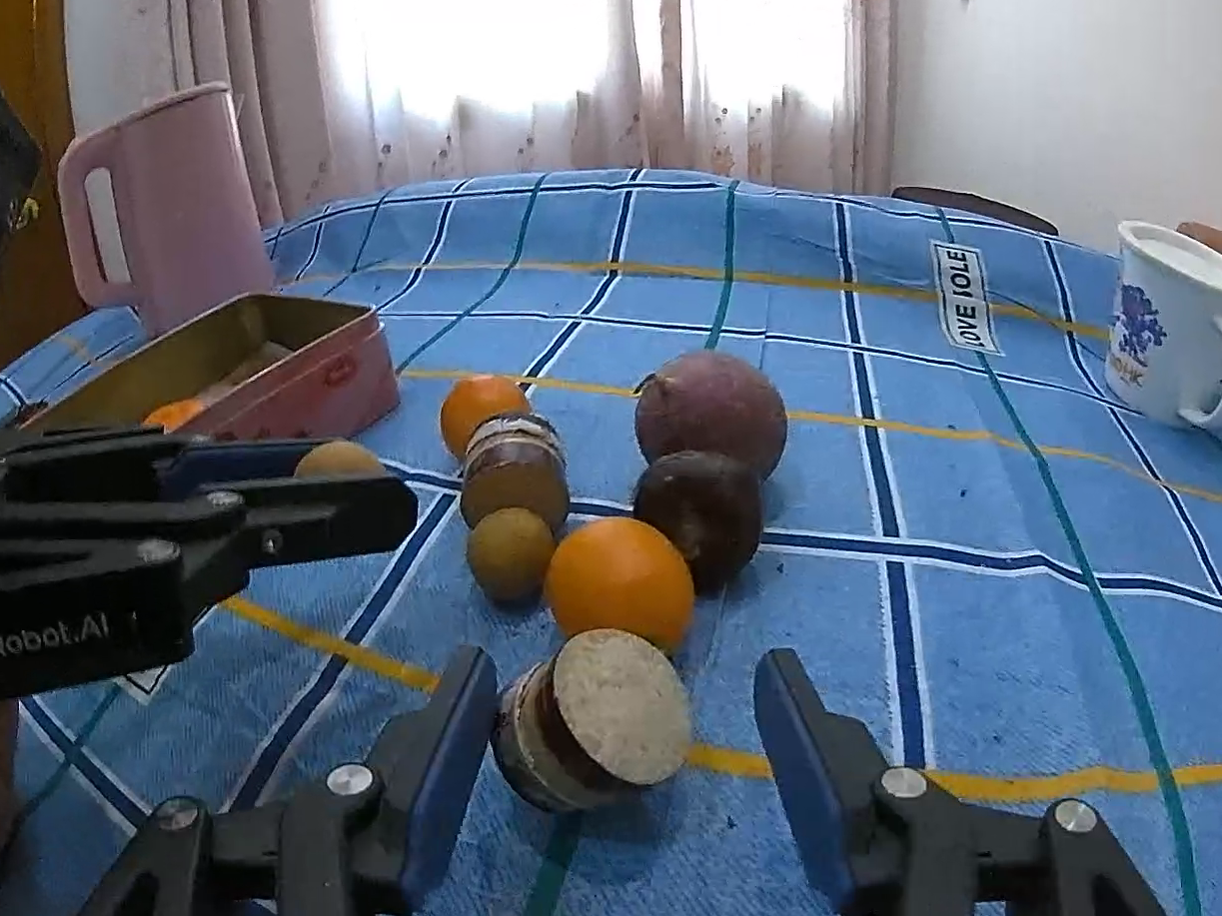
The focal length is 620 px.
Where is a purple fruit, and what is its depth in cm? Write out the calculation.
Location: (700, 399)
Endpoints: (639, 399), (787, 423)
Apparent span = sqrt((787 - 639)**2 + (423 - 399)**2) = 150 px
Actual span ~ 4.7 cm
Distance = focal length * actual span / apparent span = 620 * 4.7 / 150 = 19.4 cm
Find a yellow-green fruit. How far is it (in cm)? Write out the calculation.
Location: (512, 542)
Endpoints: (494, 511), (531, 595)
Apparent span = sqrt((531 - 494)**2 + (595 - 511)**2) = 92 px
Actual span ~ 2.6 cm
Distance = focal length * actual span / apparent span = 620 * 2.6 / 92 = 17.5 cm
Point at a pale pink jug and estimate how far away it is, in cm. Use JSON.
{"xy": [156, 196], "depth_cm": 35.2}
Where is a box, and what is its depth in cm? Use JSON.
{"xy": [328, 381], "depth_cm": 23.5}
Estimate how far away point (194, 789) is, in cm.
11.9
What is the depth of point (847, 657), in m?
0.150
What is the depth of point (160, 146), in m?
0.330
